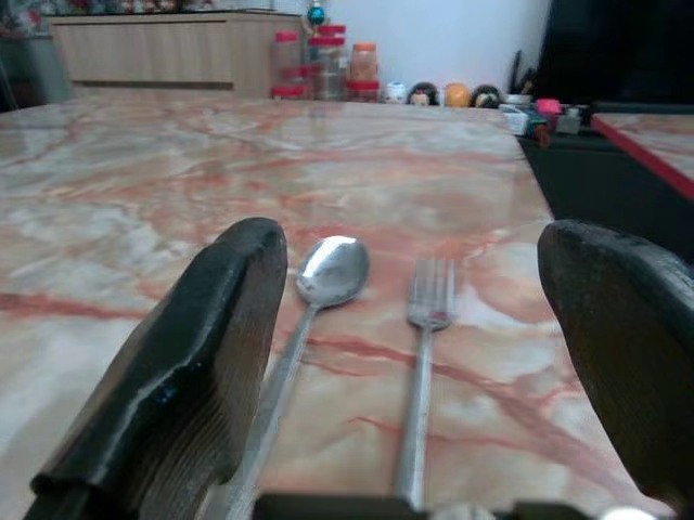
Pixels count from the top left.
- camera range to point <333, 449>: 0.163 metres
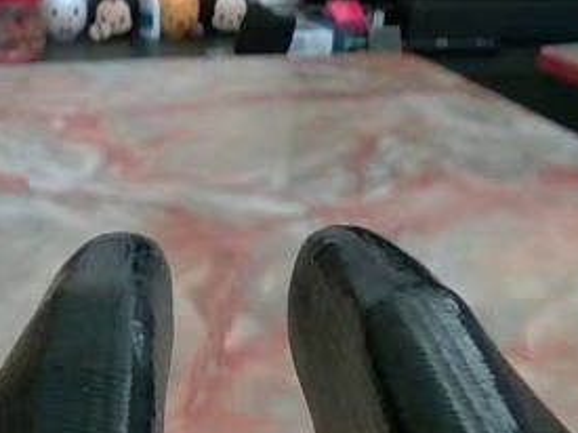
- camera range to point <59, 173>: 0.560 metres
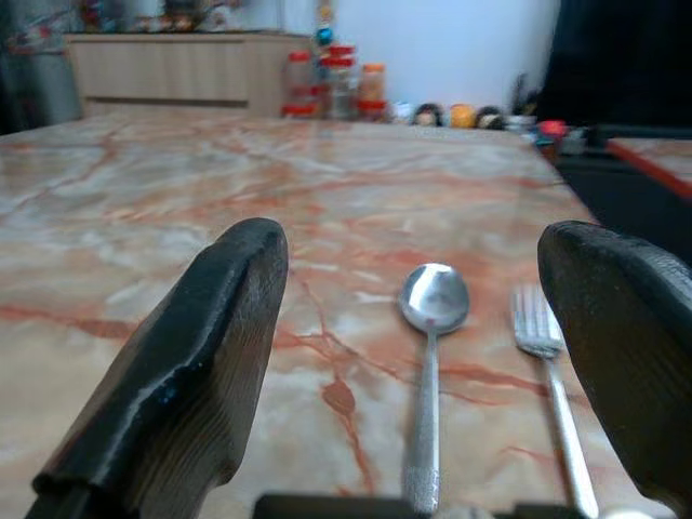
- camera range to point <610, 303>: 0.075 metres
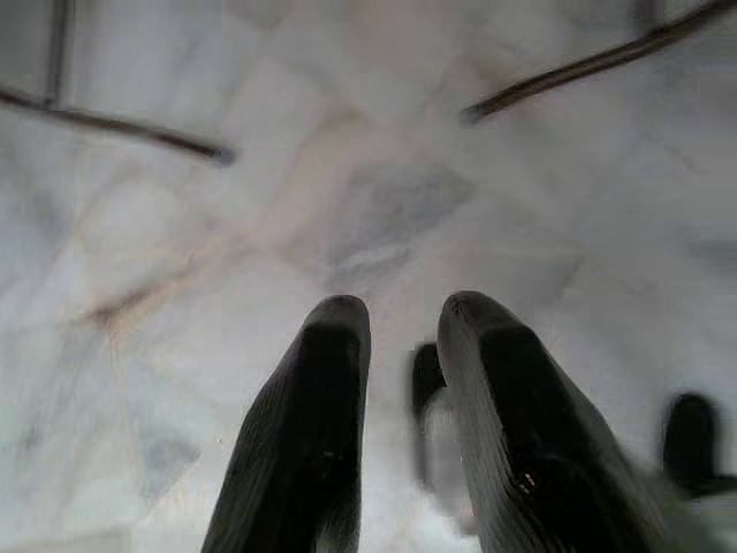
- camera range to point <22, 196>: 0.813 metres
